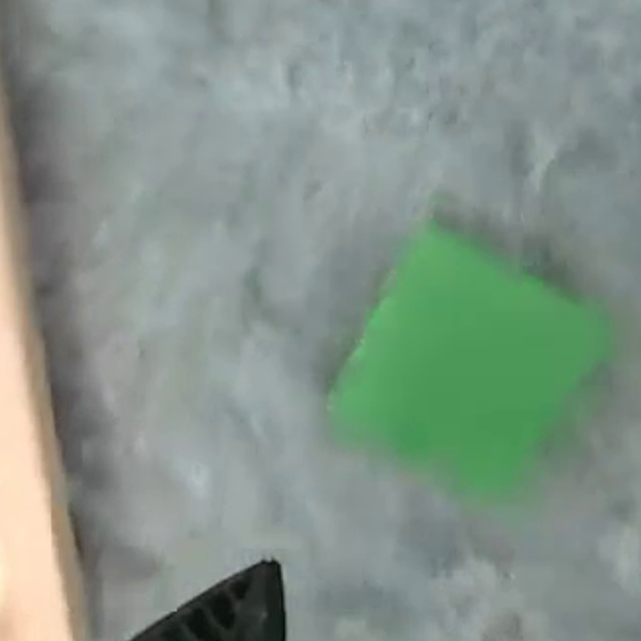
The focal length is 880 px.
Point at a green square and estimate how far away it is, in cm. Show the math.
Position in the image: (466, 366)
Opposite edges: (417, 464), (520, 274)
Apparent span = sqrt((520 - 417)^2 + (464 - 274)^2) = 216 px
Physical span ≈ 3.5 cm
Distance from the camera = focal length * physical span / apparent span = 880 * 3.5 / 216 = 14.3 cm
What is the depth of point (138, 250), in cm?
14.7
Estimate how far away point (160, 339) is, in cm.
15.1
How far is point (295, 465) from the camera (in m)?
0.16
